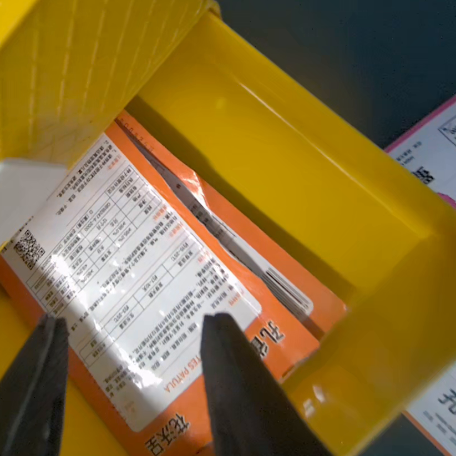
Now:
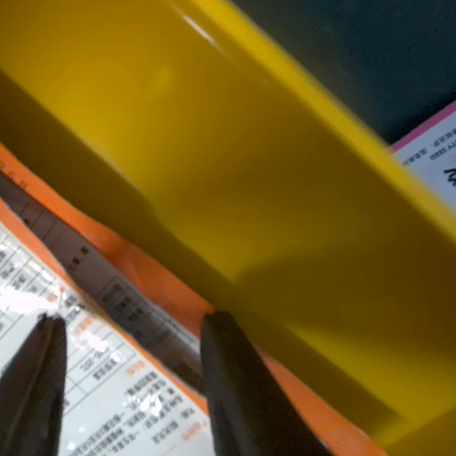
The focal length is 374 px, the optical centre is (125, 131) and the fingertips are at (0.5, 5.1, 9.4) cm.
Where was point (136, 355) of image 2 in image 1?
[204, 247]
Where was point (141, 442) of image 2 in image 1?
[204, 308]
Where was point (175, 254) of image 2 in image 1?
[224, 187]
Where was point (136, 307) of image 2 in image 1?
[205, 217]
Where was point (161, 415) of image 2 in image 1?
[216, 288]
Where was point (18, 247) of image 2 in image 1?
[144, 183]
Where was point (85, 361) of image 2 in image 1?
[174, 253]
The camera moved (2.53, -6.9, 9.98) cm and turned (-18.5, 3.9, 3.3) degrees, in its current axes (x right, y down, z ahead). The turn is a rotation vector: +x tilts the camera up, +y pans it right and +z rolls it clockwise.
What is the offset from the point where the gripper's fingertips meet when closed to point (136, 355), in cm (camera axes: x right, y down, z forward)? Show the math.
Match in image 1: (204, 247)
Lens distortion: small
Corrected for the turn = (204, 247) rotated by (18.5, -3.9, -3.3) degrees = (178, 118)
Disparity in y = 118 − 355 = -237 px
Pixels from centre = 118 − 131 = -13 px
Depth = (focal length × move down − pixels from centre × move ahead) ÷ disparity = (374 × (-6.9) − (-13) × 9.98) ÷ (-237) = (-2580.6 − (-129.74)) ÷ (-237) = -2450.86 ÷ (-237) = 10.3 cm
Right of the camera ≈ 0.3 cm
Down from the camera ≈ 5.8 cm
Offset = (right, down, depth) − fingertips = (0.3, 5.8, 10.3) − (0.5, 5.1, 9.4) = (-0.2, 0.7, 0.9) cm
Between the fingers? yes
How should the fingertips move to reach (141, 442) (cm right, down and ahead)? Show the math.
Match in image 1: (204, 308)
Lens distortion: small
Corrected for the turn = (204, 308) rotated by (18.5, -3.9, -3.3) degrees = (178, 171)
Disparity in y = 171 − 442 = -271 px
Pixels from centre = 171 − 131 = 40 px
Depth = (focal length × move down − pixels from centre × move ahead) ÷ disparity = (374 × (-6.9) − 40 × 9.98) ÷ (-271) = (-2580.6 − 399.2) ÷ (-271) = -2979.8 ÷ (-271) = 11.0 cm
Right of the camera ≈ 0.5 cm
Down from the camera ≈ 8.6 cm
Offset = (right, down, depth) − fingertips = (0.5, 8.6, 11.0) − (0.5, 5.1, 9.4) = (0.0, 3.5, 1.6) cm
Between the fingers? no
